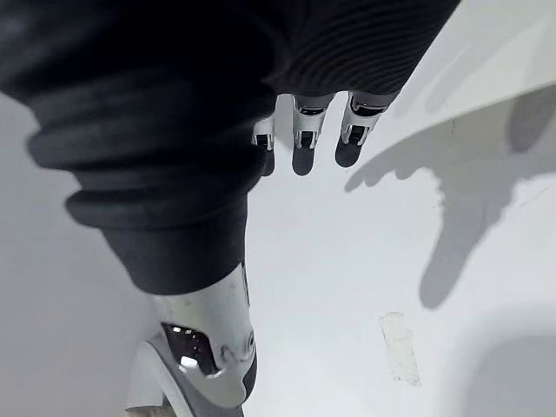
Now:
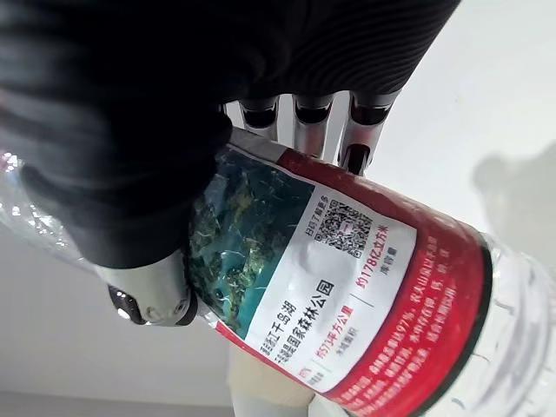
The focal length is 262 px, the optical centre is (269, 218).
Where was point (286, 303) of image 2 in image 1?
out of view
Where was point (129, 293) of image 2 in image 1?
on the gripper
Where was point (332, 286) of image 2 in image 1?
out of view
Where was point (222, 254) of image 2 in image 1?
out of view
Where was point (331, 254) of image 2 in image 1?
out of view
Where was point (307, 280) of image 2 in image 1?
out of view
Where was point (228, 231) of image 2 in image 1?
out of view
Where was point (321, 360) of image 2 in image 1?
out of view
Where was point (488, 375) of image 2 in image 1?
out of view
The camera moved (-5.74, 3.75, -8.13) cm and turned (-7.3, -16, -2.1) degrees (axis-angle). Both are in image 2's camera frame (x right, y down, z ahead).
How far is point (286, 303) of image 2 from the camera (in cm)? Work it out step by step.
In image 1: out of view, so can't triangulate
Depth by eye ≈ 7.0 cm
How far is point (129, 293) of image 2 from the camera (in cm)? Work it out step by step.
In image 1: it moves with the camera, so can't triangulate
Depth by eye ≈ 7.2 cm
